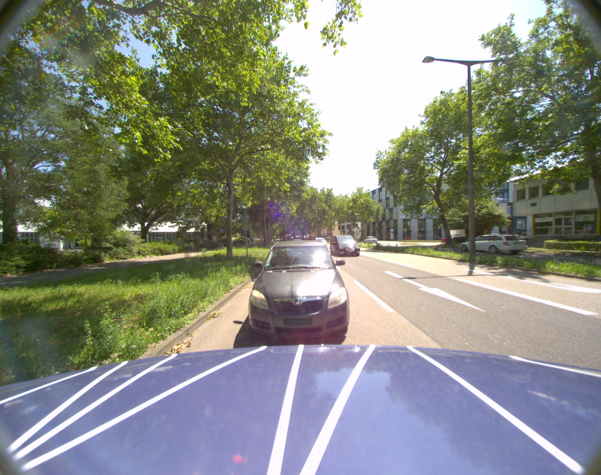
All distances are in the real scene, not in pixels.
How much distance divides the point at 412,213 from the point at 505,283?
86.9 ft

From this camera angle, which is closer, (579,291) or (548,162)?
(579,291)

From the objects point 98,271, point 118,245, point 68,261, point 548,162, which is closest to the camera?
point 98,271

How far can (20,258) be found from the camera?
9.38 m

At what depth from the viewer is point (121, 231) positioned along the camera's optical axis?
1591cm

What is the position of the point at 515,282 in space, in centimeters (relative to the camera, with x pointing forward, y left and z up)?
(705, -714, -142)

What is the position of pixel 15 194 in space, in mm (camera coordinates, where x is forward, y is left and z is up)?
(9685, 13127, 2089)

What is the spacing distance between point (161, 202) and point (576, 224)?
3968 centimetres

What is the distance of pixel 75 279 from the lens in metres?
8.66

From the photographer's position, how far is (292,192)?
3286 cm

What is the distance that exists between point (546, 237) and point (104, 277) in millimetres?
38709

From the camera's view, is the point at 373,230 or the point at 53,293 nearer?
the point at 53,293

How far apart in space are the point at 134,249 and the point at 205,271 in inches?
380

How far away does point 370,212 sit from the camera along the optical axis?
56478 millimetres

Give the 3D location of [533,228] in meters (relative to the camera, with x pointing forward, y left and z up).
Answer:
(26.79, -29.43, 1.45)

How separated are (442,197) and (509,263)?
24.4m

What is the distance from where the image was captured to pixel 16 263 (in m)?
9.13

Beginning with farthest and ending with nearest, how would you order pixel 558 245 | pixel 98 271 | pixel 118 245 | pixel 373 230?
pixel 373 230 > pixel 558 245 > pixel 118 245 > pixel 98 271

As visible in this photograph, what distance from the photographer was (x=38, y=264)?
9.77 m

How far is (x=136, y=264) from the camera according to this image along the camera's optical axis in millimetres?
13081

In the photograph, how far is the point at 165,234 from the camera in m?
53.3

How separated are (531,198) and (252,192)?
34.2 m

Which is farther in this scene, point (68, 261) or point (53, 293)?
point (68, 261)
